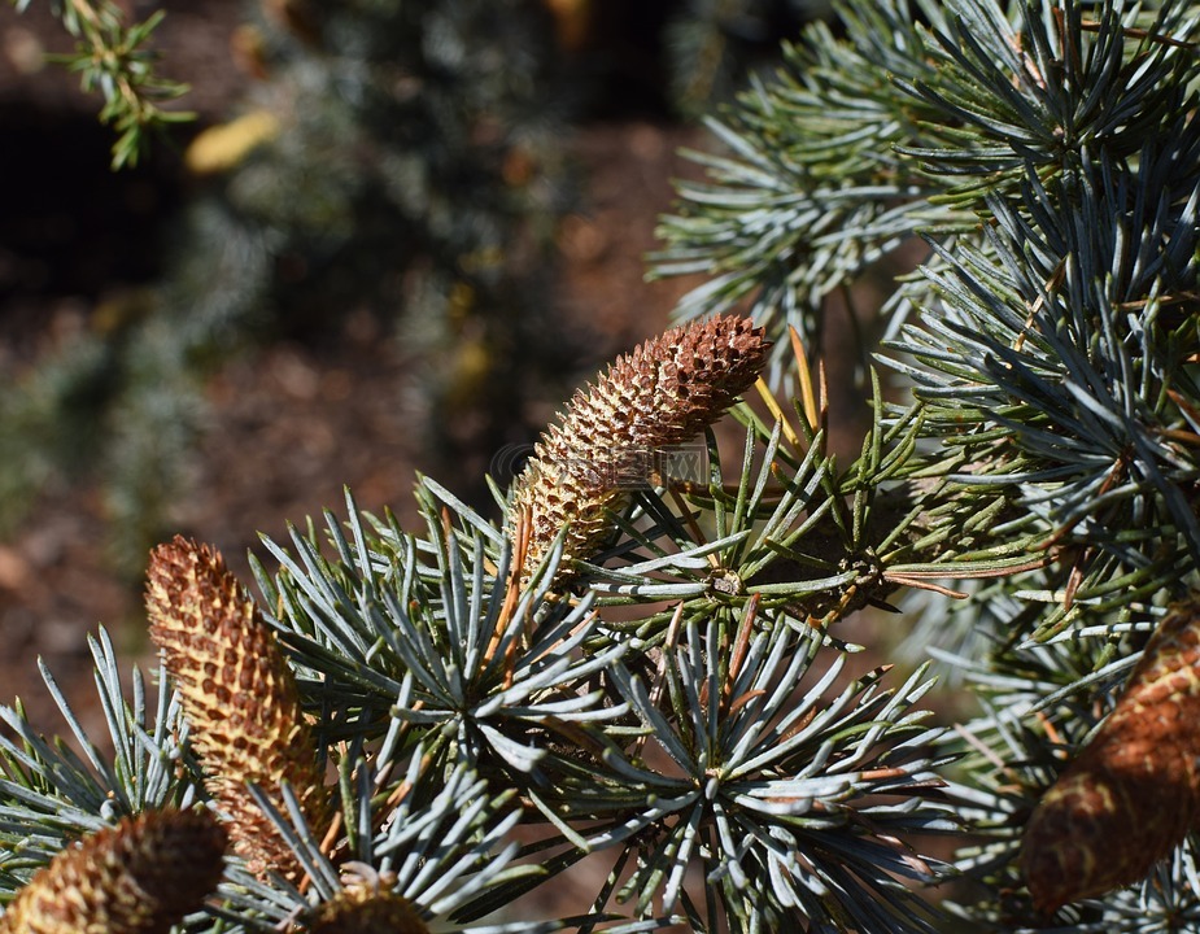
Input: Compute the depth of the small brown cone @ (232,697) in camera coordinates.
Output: 206 millimetres
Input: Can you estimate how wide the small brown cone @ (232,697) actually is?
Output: 15 millimetres
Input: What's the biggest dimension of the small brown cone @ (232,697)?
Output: 46 millimetres
